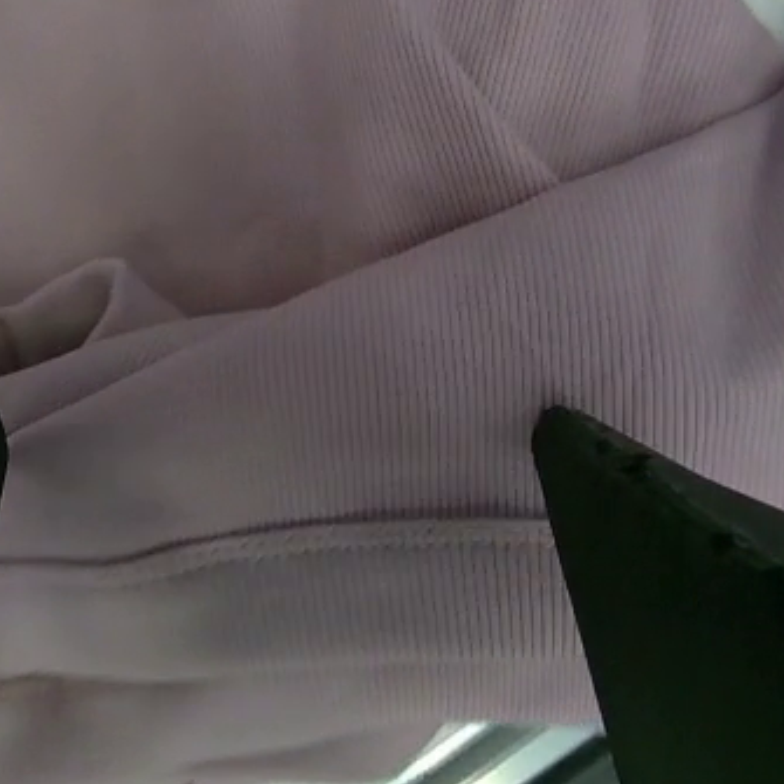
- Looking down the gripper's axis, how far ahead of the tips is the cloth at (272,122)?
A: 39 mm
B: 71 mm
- B: 71 mm
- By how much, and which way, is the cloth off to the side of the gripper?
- 2 mm to the left
